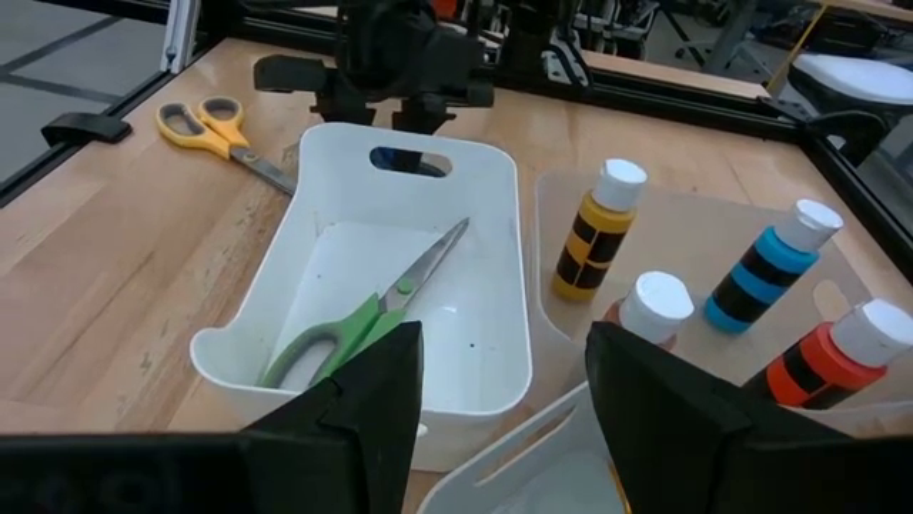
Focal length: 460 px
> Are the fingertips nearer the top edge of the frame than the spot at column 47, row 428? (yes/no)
yes
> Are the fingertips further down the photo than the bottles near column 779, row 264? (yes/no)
yes
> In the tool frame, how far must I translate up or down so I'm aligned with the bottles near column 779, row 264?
down by 4.7 cm
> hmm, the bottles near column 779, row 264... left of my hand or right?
right
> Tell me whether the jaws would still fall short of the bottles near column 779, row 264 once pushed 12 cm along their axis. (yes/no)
yes
